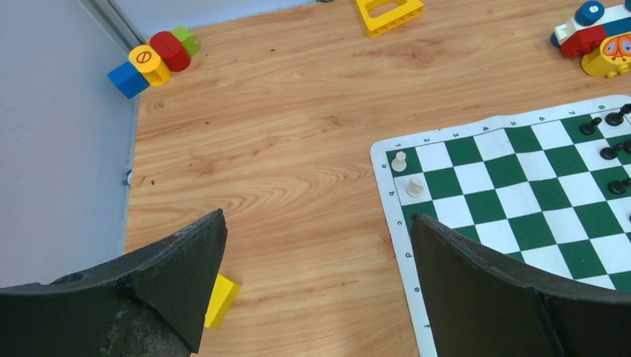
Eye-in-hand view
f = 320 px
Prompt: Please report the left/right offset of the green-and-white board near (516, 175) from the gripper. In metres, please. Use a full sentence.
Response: The side-to-side move that centers the gripper on the green-and-white board is 0.230 m right.

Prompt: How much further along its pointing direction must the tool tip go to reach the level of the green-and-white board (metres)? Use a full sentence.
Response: The along-axis distance from the fingertips to the green-and-white board works out to 0.163 m.

